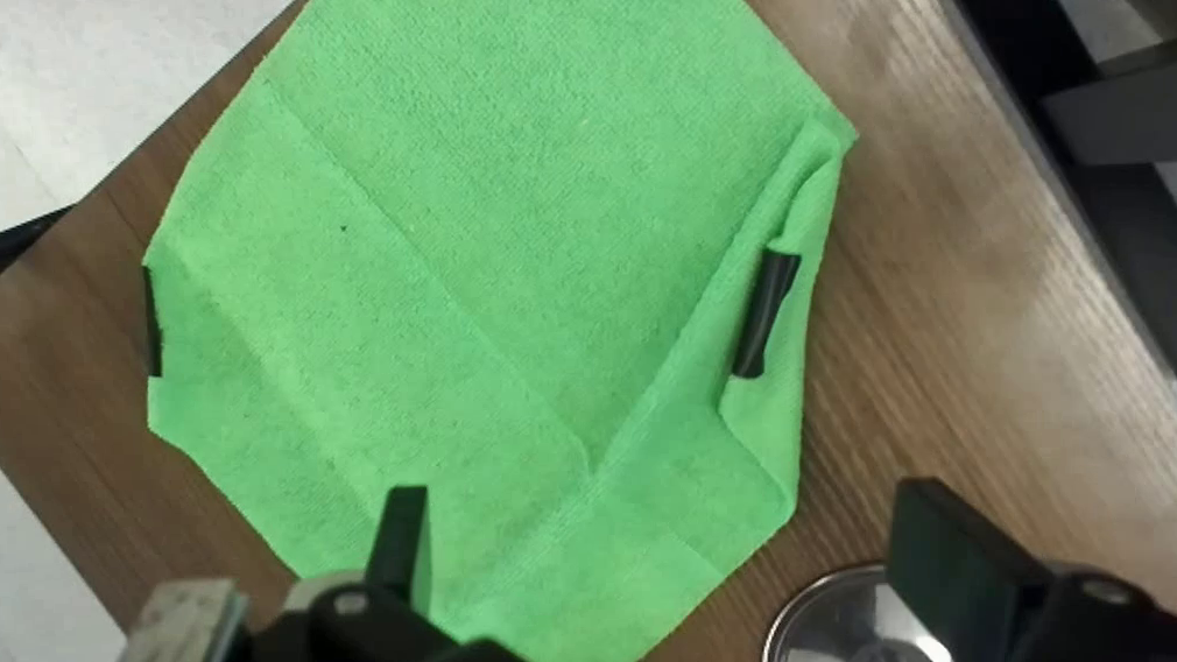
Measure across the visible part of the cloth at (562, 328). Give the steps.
True size ≈ 27.8 cm
Opposite edges: (144, 261), (803, 368)
Apparent size = sqrt((803 - 144)^2 + (368 - 261)^2) = 668 px
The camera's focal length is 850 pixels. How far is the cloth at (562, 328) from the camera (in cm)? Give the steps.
Depth = focal length * true size / apparent size = 850 * 27.8 / 668 = 35.4 cm
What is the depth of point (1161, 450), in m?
0.309
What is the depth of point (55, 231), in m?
0.379
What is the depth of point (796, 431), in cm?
33.3
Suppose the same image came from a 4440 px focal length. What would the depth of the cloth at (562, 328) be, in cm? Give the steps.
Depth = focal length * true size / apparent size = 4440 * 27.8 / 668 = 184.8 cm
